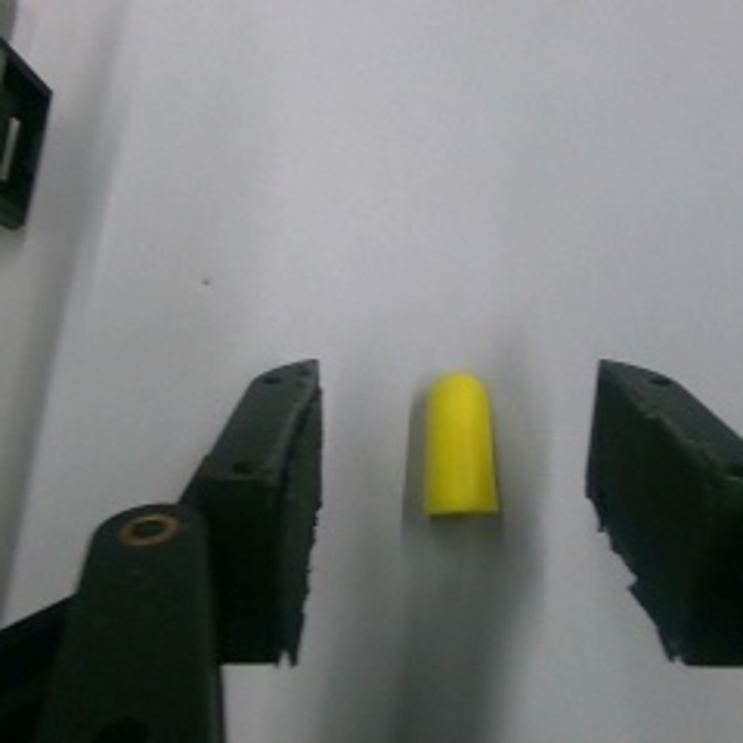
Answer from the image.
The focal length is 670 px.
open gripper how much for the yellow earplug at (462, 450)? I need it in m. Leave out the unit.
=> 0.011
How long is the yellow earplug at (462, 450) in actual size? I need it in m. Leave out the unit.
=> 0.024
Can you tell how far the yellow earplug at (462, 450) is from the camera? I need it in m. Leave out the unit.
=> 0.114
